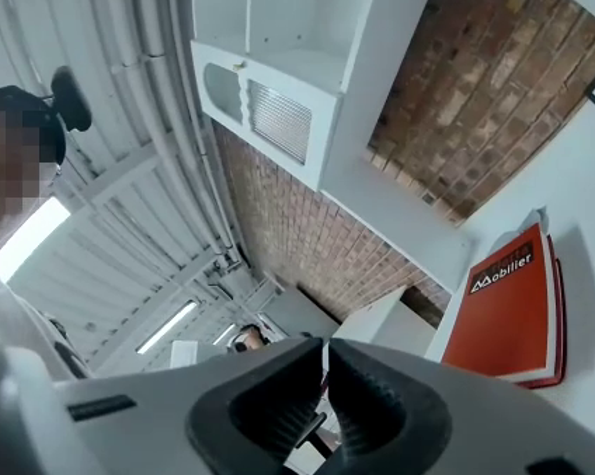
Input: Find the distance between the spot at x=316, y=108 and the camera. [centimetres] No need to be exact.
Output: 43 centimetres
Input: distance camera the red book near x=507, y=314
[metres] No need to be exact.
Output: 0.19 metres
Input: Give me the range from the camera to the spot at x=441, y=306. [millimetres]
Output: 1010 millimetres
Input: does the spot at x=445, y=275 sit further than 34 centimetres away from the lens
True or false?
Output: true
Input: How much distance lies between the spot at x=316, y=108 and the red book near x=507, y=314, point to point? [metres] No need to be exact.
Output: 0.51 metres
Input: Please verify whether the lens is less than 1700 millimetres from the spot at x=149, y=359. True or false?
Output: false
